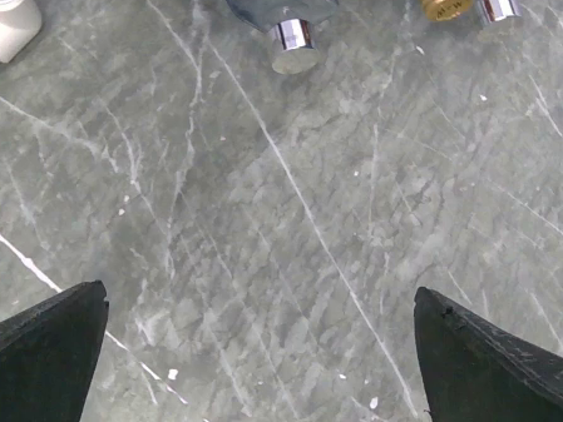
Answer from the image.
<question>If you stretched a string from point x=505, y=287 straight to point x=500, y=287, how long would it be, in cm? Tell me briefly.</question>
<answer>~0.4 cm</answer>
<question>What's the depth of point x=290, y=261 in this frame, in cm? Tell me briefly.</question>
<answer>40.0 cm or so.</answer>
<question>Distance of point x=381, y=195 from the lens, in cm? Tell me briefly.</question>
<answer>Somewhere near 42.4 cm.</answer>
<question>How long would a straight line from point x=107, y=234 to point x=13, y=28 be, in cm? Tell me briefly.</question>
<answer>About 16.4 cm apart.</answer>
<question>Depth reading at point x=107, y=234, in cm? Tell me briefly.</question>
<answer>Maybe 38.9 cm.</answer>
